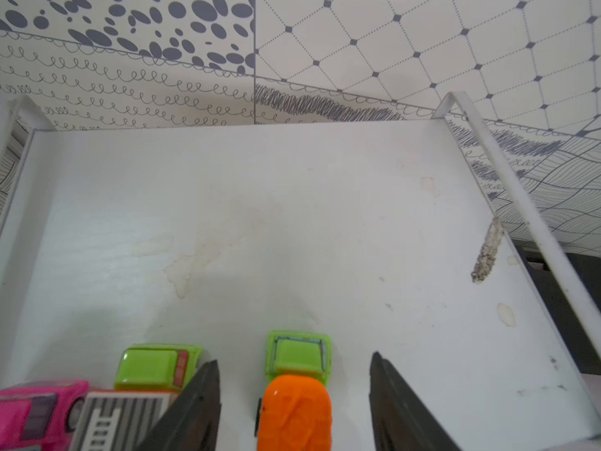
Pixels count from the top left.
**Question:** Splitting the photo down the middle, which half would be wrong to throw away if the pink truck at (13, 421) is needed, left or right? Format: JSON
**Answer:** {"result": "left"}

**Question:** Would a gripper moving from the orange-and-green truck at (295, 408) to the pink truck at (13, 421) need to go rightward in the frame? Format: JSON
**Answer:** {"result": "no"}

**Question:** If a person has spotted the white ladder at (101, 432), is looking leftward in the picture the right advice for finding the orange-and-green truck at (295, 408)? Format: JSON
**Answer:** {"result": "no"}

